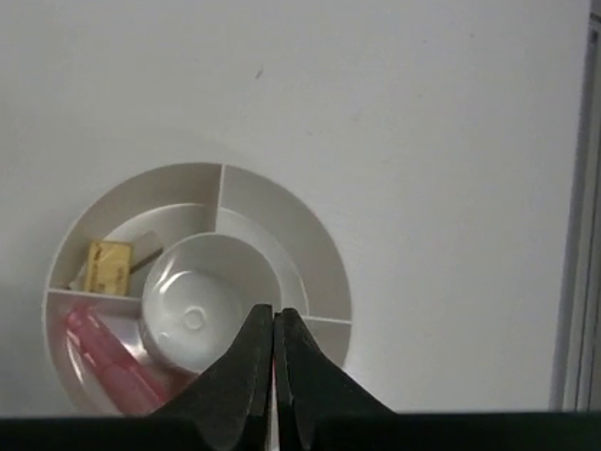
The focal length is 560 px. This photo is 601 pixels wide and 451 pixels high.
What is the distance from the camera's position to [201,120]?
38.7 cm

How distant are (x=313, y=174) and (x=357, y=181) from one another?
3.4 cm

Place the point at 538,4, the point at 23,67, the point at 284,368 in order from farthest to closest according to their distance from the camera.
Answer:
the point at 538,4 → the point at 23,67 → the point at 284,368

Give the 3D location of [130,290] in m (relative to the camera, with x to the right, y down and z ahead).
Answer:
(-0.090, 0.034, 0.293)

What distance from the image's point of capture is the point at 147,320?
0.770ft

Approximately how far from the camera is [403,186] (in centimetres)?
42.0

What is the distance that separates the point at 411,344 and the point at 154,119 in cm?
23.4

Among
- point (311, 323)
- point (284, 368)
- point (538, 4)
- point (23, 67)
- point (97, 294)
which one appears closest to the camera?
point (284, 368)

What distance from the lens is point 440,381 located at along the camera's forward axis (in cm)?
39.0

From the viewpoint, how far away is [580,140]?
493 millimetres

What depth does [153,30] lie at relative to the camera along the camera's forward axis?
393 millimetres

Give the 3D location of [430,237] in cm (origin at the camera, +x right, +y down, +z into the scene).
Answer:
(9.5, 0.9, 41.6)

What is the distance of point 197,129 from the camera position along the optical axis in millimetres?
384

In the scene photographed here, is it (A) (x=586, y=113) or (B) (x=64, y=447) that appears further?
(A) (x=586, y=113)

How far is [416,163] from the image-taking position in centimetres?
42.8

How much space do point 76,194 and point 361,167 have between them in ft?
0.649

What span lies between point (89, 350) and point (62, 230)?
0.368 feet

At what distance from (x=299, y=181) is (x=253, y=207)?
0.107m

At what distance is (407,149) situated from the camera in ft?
1.406

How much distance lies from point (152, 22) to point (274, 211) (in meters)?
0.192

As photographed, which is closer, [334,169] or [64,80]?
[64,80]

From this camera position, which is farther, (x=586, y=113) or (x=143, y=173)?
(x=586, y=113)

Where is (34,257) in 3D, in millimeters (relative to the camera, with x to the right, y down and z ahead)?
(-161, 19, 333)
